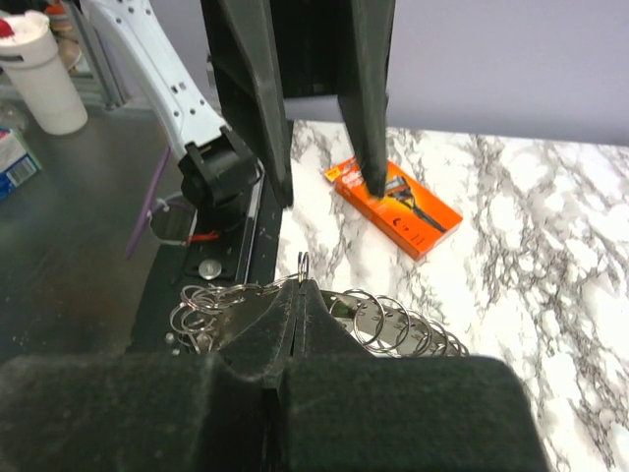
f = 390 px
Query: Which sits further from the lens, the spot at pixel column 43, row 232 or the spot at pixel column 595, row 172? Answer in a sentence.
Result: It would be the spot at pixel column 595, row 172.
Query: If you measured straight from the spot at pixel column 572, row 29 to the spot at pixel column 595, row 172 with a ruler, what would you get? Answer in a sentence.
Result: That's roughly 245 millimetres.
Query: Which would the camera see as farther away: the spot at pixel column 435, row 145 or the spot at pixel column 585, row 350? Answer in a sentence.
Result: The spot at pixel column 435, row 145 is the more distant one.
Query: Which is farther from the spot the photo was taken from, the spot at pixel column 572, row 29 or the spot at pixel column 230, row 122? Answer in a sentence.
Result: That would be the spot at pixel column 572, row 29.
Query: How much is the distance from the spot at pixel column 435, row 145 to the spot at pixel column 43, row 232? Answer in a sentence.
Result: I'd say 645 millimetres.
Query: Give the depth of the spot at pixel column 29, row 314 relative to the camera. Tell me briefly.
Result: Maybe 465 millimetres.
